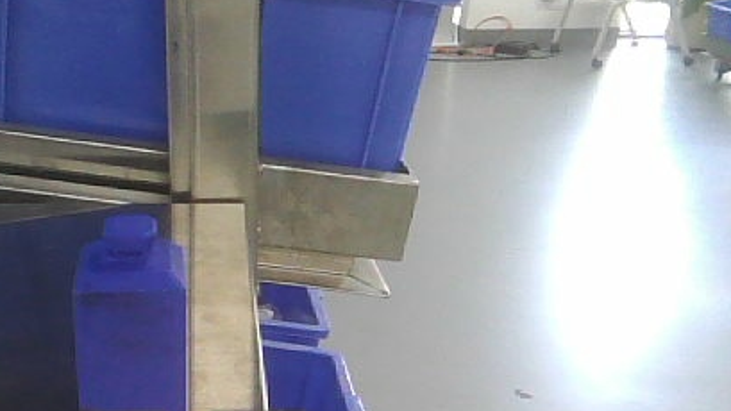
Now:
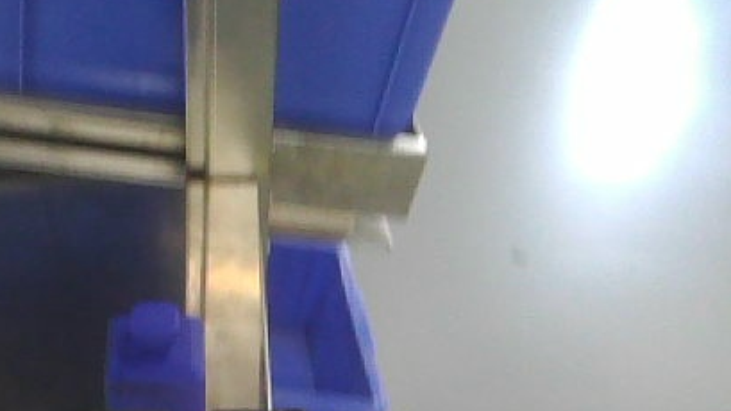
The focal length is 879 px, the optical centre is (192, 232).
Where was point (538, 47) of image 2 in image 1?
[522, 192]
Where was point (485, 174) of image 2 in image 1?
[480, 306]
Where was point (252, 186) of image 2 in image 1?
[240, 205]
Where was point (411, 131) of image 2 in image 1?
[401, 170]
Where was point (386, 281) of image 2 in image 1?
[386, 409]
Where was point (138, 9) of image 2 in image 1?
[121, 36]
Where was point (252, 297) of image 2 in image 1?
[241, 287]
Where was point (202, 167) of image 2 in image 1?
[187, 191]
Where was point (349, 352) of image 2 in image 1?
out of view
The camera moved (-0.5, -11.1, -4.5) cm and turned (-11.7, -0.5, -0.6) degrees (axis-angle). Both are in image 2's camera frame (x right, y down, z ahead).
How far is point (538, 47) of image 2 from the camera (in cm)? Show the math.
Same point in image 1: (522, 192)
Lens distortion: small
With the camera's turn undone = (522, 192) rotated by (11.7, 0.5, 0.6) degrees = (542, 11)
Disparity in y = 11 − 47 = -36 px
Pixels from centre = 11 − 232 = -221 px
Depth = (focal length × move down − pixels from centre × move ahead) ÷ disparity = (879 × (-11.1) − (-221) × (-4.5)) ÷ (-36) = (-9756.9 − 994.5) ÷ (-36) = -10751.4 ÷ (-36) = 298.6 cm
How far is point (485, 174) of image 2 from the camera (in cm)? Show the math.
Same point in image 1: (480, 306)
Lens distortion: small
With the camera's turn undone = (480, 306) rotated by (11.7, 0.5, 0.6) degrees = (490, 129)
Disparity in y = 129 − 174 = -45 px
Pixels from centre = 129 − 232 = -103 px
Depth = (focal length × move down − pixels from centre × move ahead) ÷ disparity = (879 × (-11.1) − (-103) × (-4.5)) ÷ (-45) = (-9756.9 − 463.5) ÷ (-45) = -10220.4 ÷ (-45) = 227.1 cm
